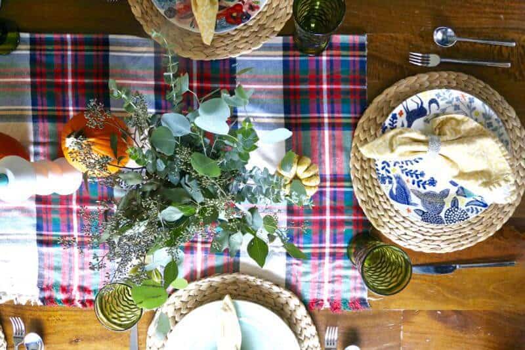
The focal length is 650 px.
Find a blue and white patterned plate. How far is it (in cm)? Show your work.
Position in the image: (420, 171)
Edges: (422, 220), (447, 88)
Size in pixels = sqrt((447 - 422)^2 + (220 - 88)^2) = 134 px
Actual size: about 26.2 cm
Depth = focal length * actual size / size in pixels = 650 * 26.2 / 134 = 127.1 cm
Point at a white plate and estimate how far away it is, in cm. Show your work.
Position in the image: (250, 324)
Edges: (172, 329), (292, 331)
Size in pixels = sqrt((292 - 172)^2 + (331 - 329)^2) = 120 px
Actual size: about 23.5 cm
Depth = focal length * actual size / size in pixels = 650 * 23.5 / 120 = 127.3 cm
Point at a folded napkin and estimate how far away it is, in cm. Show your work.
Position in the image: (453, 155)
Edges: (361, 146), (512, 173)
Size in pixels = sqrt((512 - 361)^2 + (173 - 146)^2) = 153 px
Actual size: about 29.1 cm
Depth = focal length * actual size / size in pixels = 650 * 29.1 / 153 = 123.6 cm
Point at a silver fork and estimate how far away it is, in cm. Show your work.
Position in the image: (437, 60)
Edges: (408, 58), (509, 64)
Size in pixels = sqrt((509 - 408)^2 + (64 - 58)^2) = 101 px
Actual size: about 20.3 cm
Depth = focal length * actual size / size in pixels = 650 * 20.3 / 101 = 130.6 cm
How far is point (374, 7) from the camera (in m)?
1.332
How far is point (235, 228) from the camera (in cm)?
105.8
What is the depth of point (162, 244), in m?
1.025
